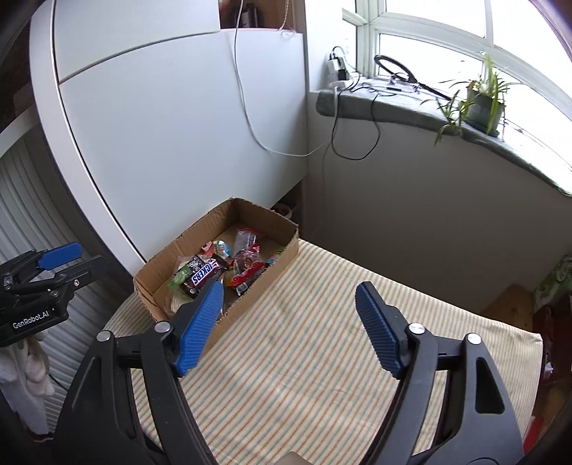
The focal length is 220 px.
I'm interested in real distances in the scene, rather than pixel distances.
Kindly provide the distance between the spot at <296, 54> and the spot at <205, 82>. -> distance from the spot at <296, 54> to the spot at <205, 82> is roughly 32.7cm
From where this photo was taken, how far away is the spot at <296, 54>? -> The camera is separated from the spot at <296, 54> by 48.8cm.
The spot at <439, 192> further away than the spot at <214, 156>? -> Yes
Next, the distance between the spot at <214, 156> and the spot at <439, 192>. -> The straight-line distance between the spot at <214, 156> and the spot at <439, 192> is 61.3cm.
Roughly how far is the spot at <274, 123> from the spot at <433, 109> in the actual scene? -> distance from the spot at <274, 123> to the spot at <433, 109> is roughly 49.0cm
